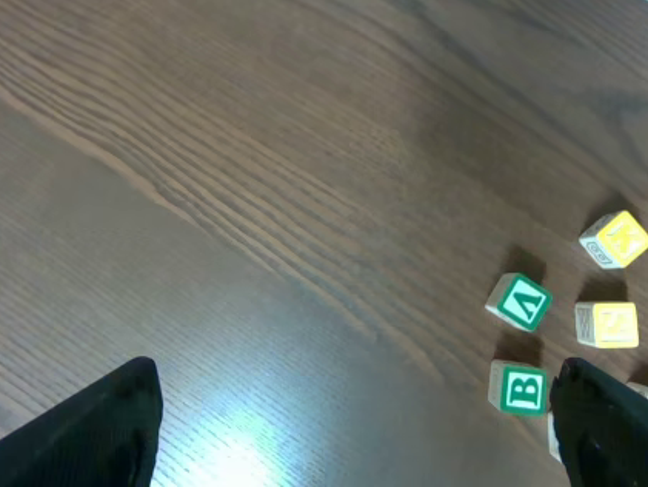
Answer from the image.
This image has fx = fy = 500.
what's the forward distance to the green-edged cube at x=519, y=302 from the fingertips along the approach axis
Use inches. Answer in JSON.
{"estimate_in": 8.3}

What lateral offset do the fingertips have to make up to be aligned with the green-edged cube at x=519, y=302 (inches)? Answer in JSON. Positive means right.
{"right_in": 4.5}

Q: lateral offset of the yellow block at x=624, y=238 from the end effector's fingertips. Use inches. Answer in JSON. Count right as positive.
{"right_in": 7.5}

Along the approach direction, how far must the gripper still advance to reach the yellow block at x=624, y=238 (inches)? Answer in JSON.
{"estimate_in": 9.3}

